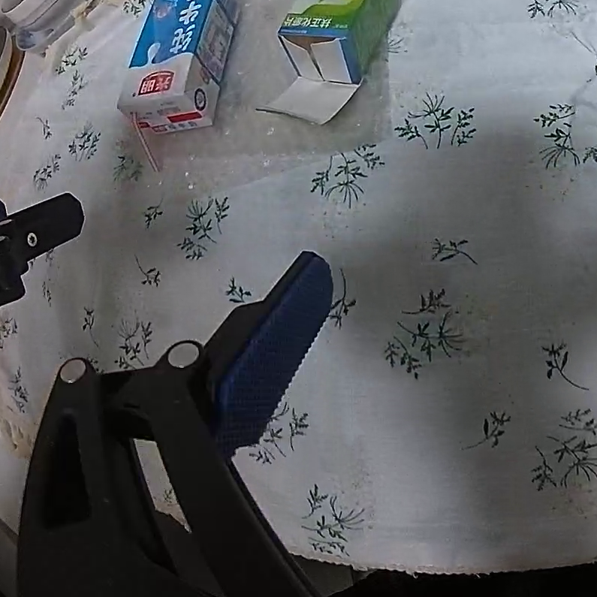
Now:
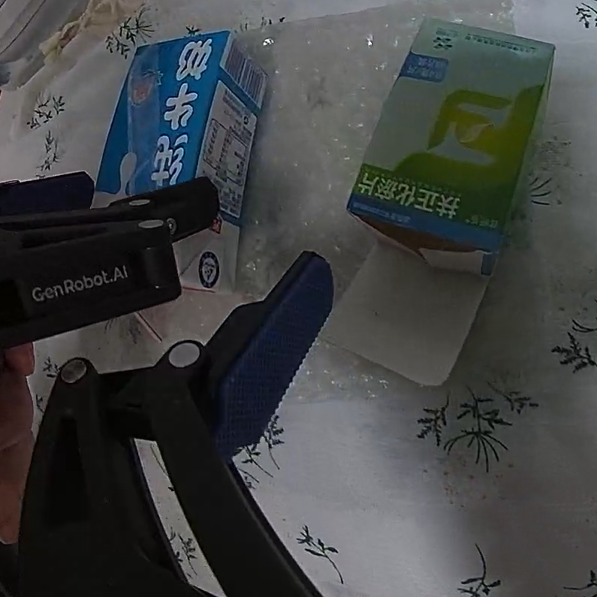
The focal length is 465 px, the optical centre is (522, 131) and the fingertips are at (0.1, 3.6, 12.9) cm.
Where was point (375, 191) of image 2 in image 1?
[292, 23]
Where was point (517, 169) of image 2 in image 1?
[361, 4]
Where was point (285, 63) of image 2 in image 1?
out of view
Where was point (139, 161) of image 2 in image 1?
[161, 45]
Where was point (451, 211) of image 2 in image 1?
[326, 24]
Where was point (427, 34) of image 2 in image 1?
out of view
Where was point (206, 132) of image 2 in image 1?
[204, 27]
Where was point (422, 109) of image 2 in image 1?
out of view
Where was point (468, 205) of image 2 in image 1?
[335, 20]
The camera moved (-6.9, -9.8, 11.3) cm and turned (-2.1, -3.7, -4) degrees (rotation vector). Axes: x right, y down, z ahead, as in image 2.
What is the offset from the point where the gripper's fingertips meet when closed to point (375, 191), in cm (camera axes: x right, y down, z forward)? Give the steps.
Same point in image 1: (292, 23)
Lens distortion: too large to triangulate
Depth by eye ≈ 13.2 cm
Right of the camera ≈ -4.3 cm
Down from the camera ≈ 1.8 cm
From the fingertips = (right, down, depth) - fingertips = (-4.3, 1.8, 13.2) - (0.1, 3.6, 12.9) = (-4.4, -1.8, 0.3) cm
Would closing now pinch that exact spot? maybe
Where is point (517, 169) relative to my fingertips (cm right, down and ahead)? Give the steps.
Same point in image 1: (361, 4)
Lens distortion: too large to triangulate
Depth by eye ≈ 13.4 cm
Right of the camera = (x - centre x) × depth / focal length = (517 - 522) × 13.4 / 465 = -0.1 cm
Down from the camera = (y - centre y) × depth / focal length = (169 - 131) × 13.4 / 465 = 1.1 cm
From the fingertips = (right, down, depth) - fingertips = (-0.1, 1.1, 13.4) - (0.1, 3.6, 12.9) = (-0.2, -2.5, 0.5) cm
Would closing now pinch that exact spot? no
